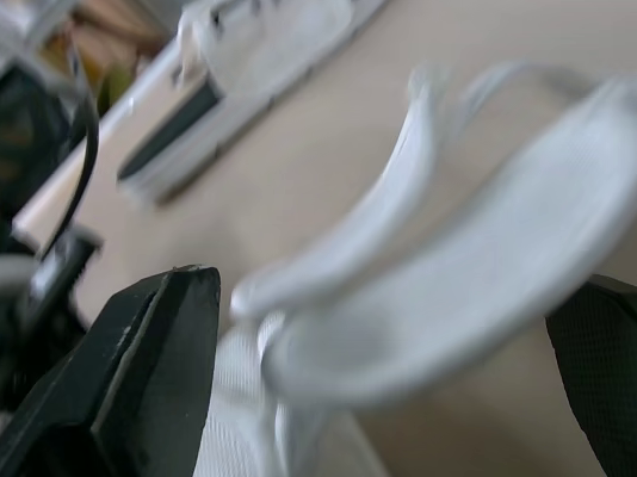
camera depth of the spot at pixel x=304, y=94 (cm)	31.1
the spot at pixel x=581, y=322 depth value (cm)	7.9
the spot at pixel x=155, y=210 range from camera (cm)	36.3
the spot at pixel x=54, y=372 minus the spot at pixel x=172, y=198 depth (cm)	-29.3
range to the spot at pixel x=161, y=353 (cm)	6.6
